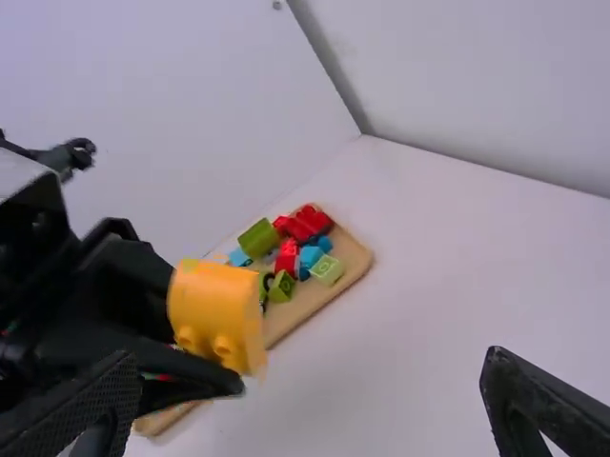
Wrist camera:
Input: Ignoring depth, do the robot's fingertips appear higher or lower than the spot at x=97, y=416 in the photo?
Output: higher
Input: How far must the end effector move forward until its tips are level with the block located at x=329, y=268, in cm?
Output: 34.1 centimeters
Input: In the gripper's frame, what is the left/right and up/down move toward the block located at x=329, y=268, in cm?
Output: right 2.7 centimeters, down 17.8 centimeters
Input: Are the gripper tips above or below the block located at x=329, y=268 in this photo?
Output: below
